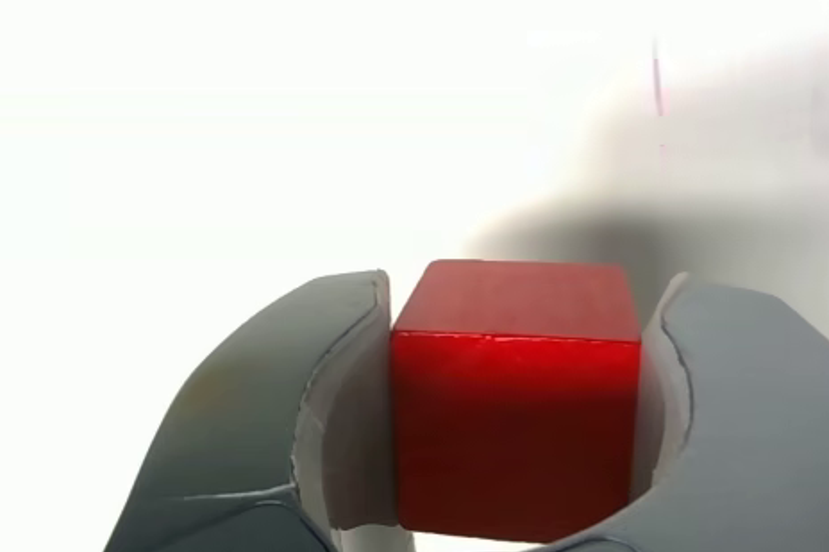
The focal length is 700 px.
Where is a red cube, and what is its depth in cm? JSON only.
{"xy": [515, 395], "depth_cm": 11.0}
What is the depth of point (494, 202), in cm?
25.0
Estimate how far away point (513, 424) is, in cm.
11.2
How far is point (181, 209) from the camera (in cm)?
27.4
